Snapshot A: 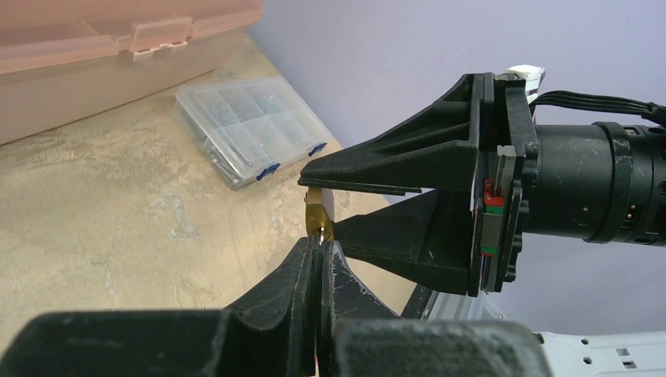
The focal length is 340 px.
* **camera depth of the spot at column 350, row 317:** 7.0cm.
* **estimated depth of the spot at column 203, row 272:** 32.7cm.
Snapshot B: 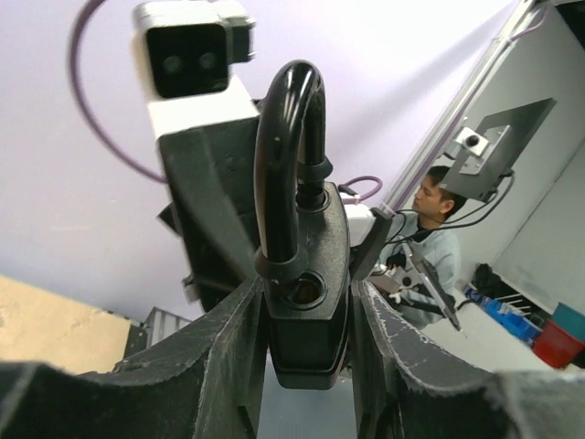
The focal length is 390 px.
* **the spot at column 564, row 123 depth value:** 274.1cm.
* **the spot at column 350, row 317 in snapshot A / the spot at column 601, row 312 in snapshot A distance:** 67.4cm.
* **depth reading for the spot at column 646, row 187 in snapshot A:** 14.0cm.
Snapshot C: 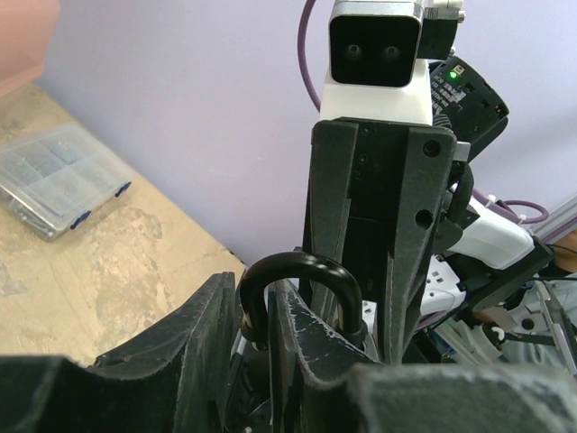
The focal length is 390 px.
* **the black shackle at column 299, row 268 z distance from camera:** 11.7cm.
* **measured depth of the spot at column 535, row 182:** 68.9cm.
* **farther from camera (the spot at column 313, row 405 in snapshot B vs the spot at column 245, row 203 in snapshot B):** The spot at column 313, row 405 in snapshot B.
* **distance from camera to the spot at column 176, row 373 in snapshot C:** 6.1cm.
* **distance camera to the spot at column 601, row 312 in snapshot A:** 55.4cm.
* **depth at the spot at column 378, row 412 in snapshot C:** 3.1cm.
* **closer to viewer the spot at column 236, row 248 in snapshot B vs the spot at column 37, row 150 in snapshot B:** The spot at column 236, row 248 in snapshot B.
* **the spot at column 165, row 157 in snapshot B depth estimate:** 19.4cm.
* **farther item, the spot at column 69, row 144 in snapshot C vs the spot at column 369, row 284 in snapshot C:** The spot at column 69, row 144 in snapshot C.
